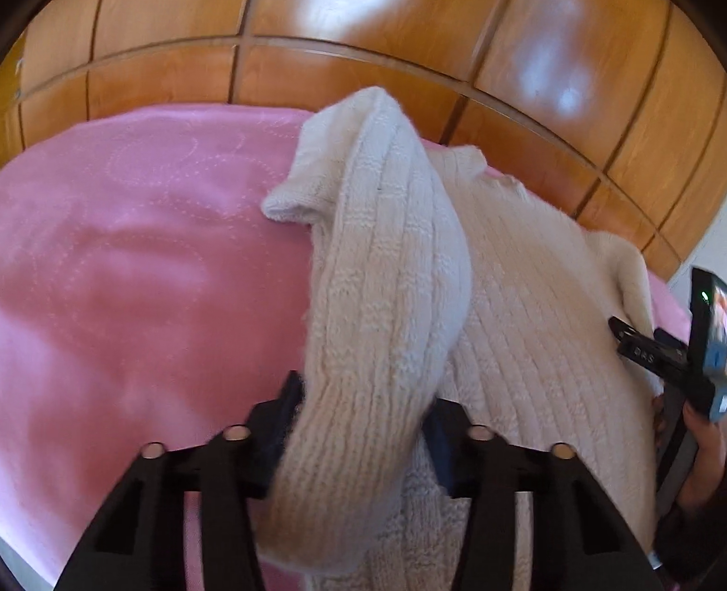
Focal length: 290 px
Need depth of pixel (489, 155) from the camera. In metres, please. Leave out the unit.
0.490

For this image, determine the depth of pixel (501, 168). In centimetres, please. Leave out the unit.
50.6

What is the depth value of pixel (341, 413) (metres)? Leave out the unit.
0.088

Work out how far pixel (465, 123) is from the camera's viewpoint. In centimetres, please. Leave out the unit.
44.6

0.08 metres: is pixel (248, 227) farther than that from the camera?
Yes.

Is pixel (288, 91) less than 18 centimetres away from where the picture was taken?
No.

